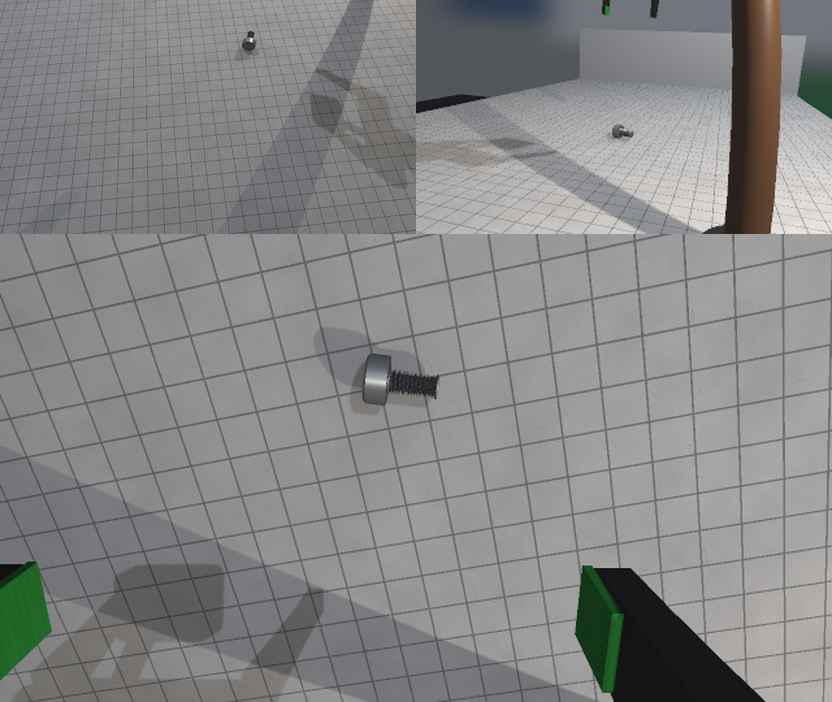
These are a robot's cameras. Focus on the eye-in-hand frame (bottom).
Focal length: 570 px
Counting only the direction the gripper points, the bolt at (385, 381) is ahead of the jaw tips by 234 millimetres.
